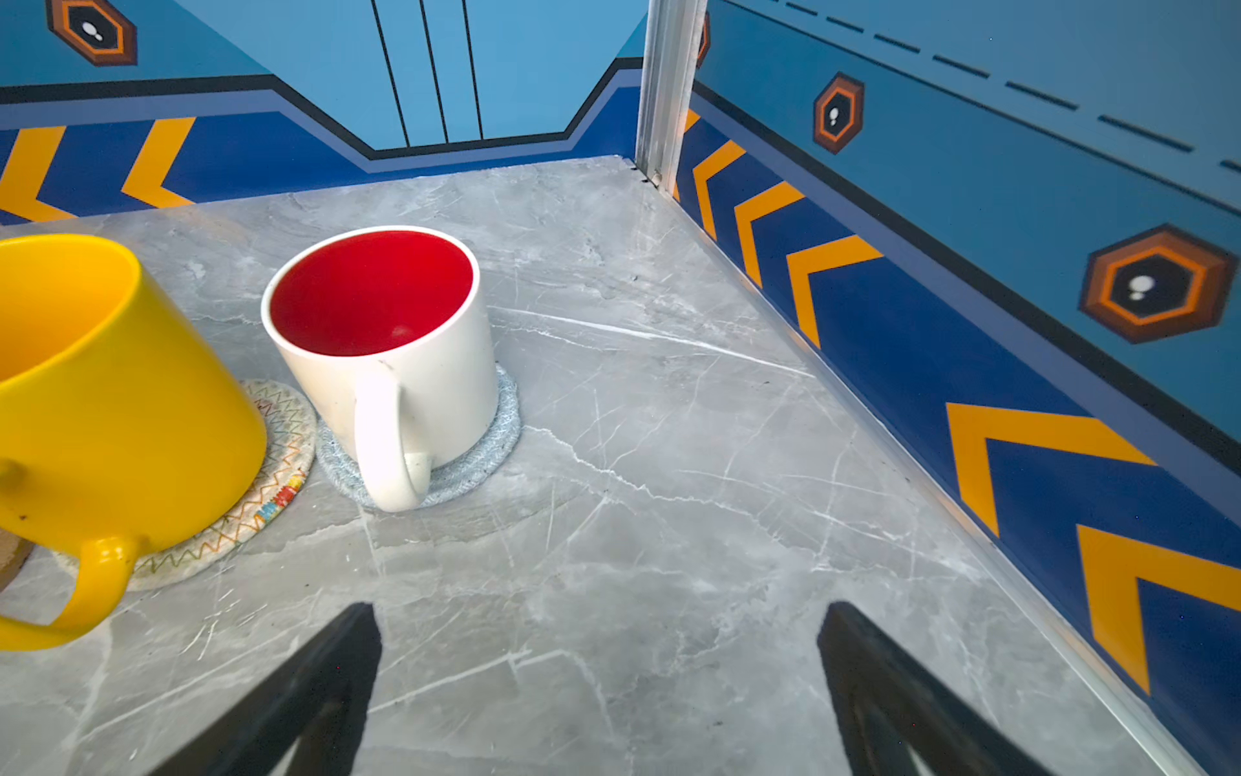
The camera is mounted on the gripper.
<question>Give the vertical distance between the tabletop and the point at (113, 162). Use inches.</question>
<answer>1.0 in.</answer>
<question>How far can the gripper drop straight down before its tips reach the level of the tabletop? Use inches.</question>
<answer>4.0 in.</answer>
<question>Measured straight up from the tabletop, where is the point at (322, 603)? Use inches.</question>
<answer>0.0 in.</answer>
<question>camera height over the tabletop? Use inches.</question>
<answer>8.1 in.</answer>
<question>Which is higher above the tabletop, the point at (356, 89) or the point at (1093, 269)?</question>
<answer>The point at (1093, 269).</answer>
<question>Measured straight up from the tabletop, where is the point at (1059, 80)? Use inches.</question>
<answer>6.1 in.</answer>
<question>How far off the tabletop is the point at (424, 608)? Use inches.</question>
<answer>0.0 in.</answer>
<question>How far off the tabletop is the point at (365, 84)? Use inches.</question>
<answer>2.6 in.</answer>
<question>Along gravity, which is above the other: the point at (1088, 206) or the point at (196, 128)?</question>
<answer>The point at (1088, 206).</answer>
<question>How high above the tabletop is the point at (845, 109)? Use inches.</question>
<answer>4.2 in.</answer>
